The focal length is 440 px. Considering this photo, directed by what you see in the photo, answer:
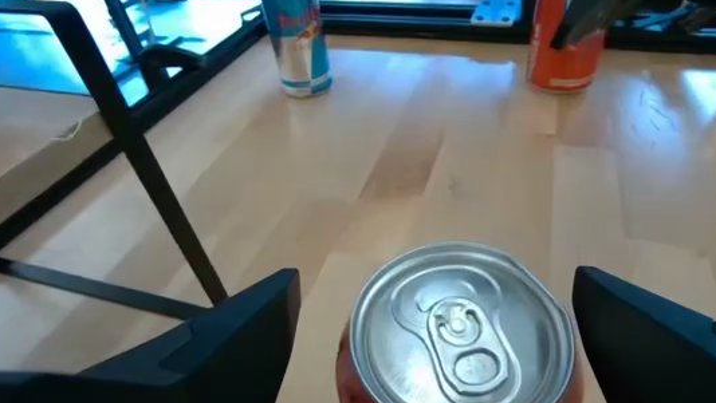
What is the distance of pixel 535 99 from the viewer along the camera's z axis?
0.411 metres

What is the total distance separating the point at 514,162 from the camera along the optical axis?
0.345m

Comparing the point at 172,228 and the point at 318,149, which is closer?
the point at 172,228

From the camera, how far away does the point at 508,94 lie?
16.75 inches

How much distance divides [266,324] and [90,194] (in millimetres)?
355

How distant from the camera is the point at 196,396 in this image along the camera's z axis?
6.2 centimetres

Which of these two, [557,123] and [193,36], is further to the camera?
[193,36]

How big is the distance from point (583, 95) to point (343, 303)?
317 millimetres

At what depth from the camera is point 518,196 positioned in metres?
0.315

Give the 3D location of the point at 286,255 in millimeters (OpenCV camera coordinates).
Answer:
(-48, 36, 297)

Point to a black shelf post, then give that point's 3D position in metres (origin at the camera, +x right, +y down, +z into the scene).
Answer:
(153, 181), at (-0.084, -0.008, 0.185)

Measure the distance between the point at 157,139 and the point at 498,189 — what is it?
32.1cm

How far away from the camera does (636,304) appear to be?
7.7 cm

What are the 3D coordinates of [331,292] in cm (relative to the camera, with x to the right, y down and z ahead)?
(-1.6, 5.7, 26.9)

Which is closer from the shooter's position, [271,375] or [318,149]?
[271,375]

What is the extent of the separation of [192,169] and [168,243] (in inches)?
3.44

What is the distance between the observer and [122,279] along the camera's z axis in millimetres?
297

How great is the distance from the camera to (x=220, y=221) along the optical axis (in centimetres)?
33.1
